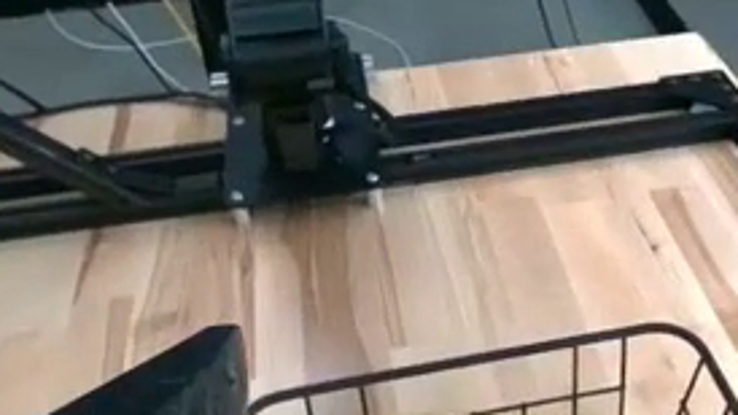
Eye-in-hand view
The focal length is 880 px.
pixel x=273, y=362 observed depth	59cm
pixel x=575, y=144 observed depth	72cm
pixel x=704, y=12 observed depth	271cm
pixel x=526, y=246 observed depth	65cm
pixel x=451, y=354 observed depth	58cm
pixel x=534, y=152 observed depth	72cm
